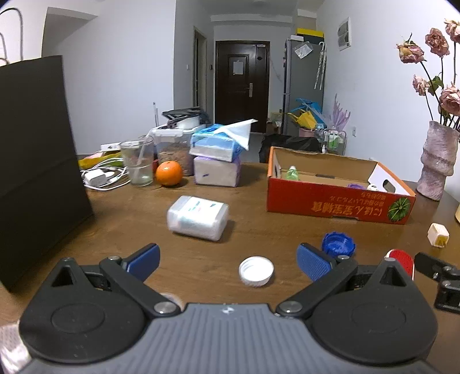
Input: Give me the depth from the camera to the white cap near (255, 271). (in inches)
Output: 10.0
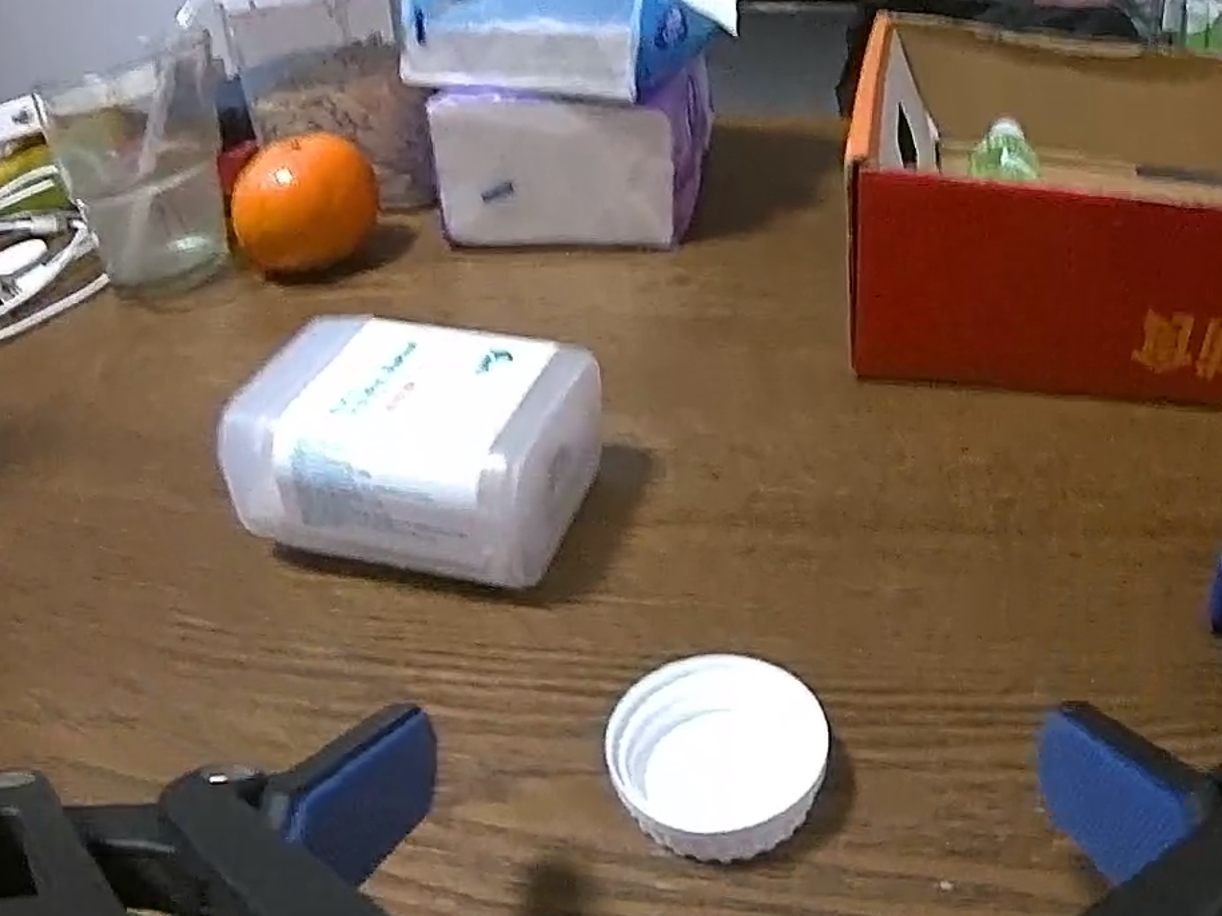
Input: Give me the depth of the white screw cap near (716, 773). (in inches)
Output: 7.0
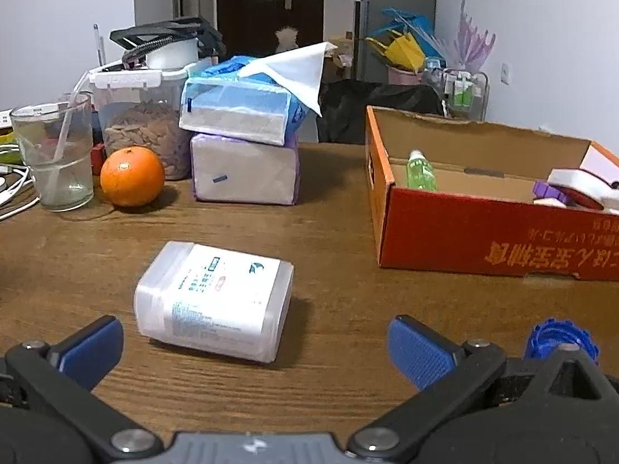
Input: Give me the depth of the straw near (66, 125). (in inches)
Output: 14.6
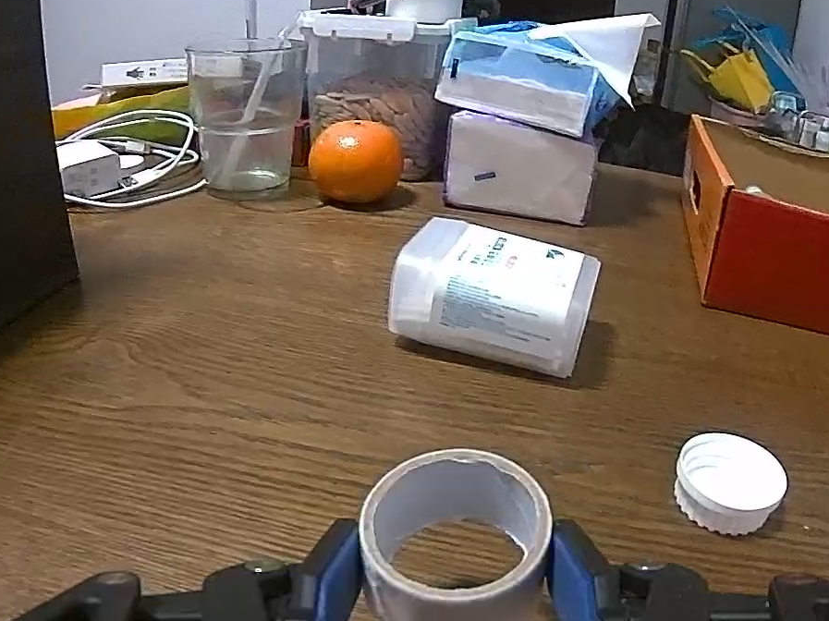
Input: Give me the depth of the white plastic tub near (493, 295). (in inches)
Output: 11.1
